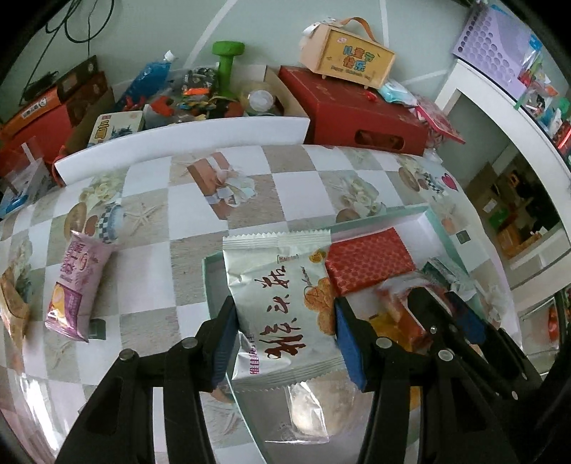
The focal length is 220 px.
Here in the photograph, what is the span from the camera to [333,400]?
11.1 centimetres

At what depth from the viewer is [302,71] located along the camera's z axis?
40.7 cm

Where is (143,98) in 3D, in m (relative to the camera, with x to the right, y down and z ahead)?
(-0.294, -0.308, 0.310)

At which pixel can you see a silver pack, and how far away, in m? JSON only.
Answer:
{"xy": [282, 293], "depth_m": 0.110}

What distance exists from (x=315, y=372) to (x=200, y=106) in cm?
44.4

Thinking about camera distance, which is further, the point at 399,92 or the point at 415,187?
the point at 399,92

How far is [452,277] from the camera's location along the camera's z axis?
18.4cm

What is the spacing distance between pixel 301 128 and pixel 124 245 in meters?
0.277

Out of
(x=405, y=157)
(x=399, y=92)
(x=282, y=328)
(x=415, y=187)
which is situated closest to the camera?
(x=282, y=328)

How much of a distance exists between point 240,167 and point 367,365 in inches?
9.50

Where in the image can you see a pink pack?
(77, 282)

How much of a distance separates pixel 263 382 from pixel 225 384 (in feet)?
0.246

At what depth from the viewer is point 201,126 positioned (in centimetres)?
24.1

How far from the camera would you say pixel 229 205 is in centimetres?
22.3

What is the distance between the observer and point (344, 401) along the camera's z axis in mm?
112

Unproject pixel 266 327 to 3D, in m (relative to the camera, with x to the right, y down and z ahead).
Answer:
(-0.009, 0.040, 0.102)

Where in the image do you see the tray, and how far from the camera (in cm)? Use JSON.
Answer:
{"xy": [209, 282], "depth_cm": 16.3}

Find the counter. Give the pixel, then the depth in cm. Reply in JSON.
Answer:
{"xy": [186, 200], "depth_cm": 21.4}

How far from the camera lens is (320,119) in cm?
33.3

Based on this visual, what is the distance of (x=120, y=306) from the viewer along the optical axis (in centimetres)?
15.5

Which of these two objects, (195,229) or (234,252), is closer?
(234,252)
